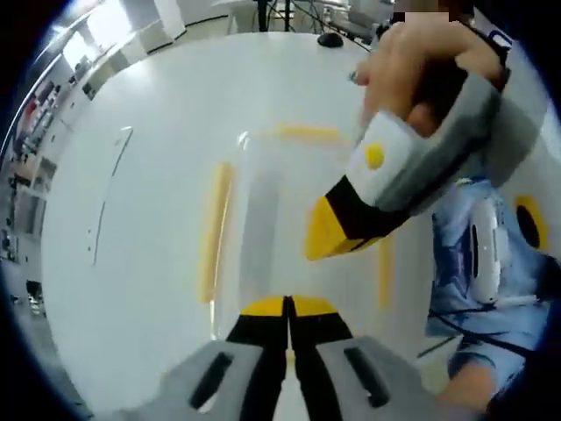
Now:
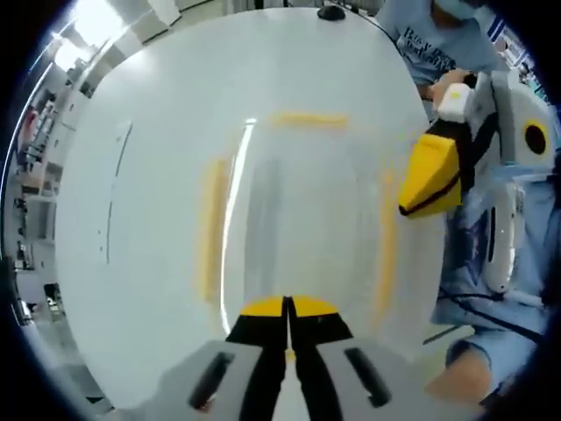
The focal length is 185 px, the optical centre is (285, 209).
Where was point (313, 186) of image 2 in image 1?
[310, 195]
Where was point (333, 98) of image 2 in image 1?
[329, 116]
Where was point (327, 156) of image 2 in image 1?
[323, 168]
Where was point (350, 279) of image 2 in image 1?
[347, 284]
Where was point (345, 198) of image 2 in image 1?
hidden
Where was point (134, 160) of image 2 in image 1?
[134, 164]
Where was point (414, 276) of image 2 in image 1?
[408, 281]
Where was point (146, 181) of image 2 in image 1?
[145, 184]
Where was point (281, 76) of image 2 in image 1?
[282, 94]
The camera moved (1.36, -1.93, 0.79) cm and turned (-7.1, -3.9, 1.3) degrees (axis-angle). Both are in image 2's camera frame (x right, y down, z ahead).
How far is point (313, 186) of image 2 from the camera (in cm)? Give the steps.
Same point in image 1: (310, 195)
Lens distortion: small
Corrected for the turn = (310, 195) rotated by (7.1, 3.9, -1.3) degrees = (323, 171)
Shift in y = 171 - 186 = -15 px
Pixels from centre = 171 - 209 = -38 px
Depth = (focal length * move down - pixels from centre * move ahead) / shift = (185 * (-1.93) - (-38) * 0.79) / (-15) = (-357.05 - (-30.02)) / (-15) = -327.03 / (-15) = 21.8 cm
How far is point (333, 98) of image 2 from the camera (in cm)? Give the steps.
Same point in image 1: (329, 116)
Lens distortion: too large to triangulate
Depth by eye ~ 23.0 cm
